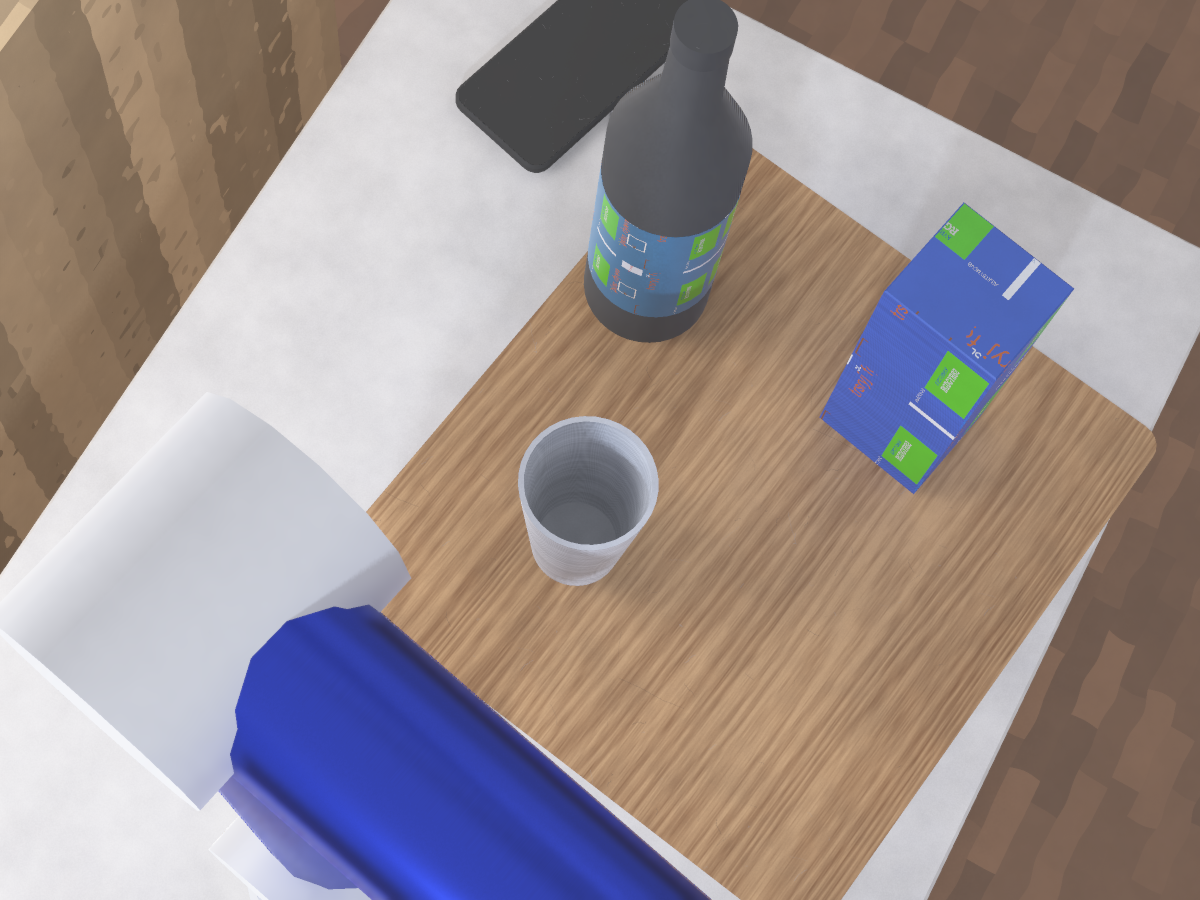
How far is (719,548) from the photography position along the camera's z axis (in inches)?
45.93

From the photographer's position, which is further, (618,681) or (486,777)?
(618,681)

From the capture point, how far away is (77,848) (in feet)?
3.57

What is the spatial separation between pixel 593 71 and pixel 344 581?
671 mm

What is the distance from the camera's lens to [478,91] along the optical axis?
1.24 metres

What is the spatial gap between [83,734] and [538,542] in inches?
10.76

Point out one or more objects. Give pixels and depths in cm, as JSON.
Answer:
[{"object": "phone", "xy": [566, 74], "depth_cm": 124.9}, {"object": "cup", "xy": [585, 496], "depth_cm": 115.6}]

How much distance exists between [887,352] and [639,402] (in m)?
0.18

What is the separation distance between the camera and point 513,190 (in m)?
1.23

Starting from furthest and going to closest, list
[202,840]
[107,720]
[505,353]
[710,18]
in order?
[505,353] → [202,840] → [710,18] → [107,720]

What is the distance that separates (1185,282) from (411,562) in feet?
1.65

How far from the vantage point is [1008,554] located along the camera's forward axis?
46.36 inches

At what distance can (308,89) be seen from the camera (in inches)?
64.03

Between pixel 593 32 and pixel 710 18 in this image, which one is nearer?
pixel 710 18

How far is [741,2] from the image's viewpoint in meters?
2.03

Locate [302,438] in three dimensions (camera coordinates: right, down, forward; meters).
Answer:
(-0.172, -0.007, 1.171)

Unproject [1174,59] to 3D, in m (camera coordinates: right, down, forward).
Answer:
(0.582, -0.395, 2.047)

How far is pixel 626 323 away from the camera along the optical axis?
3.882 ft
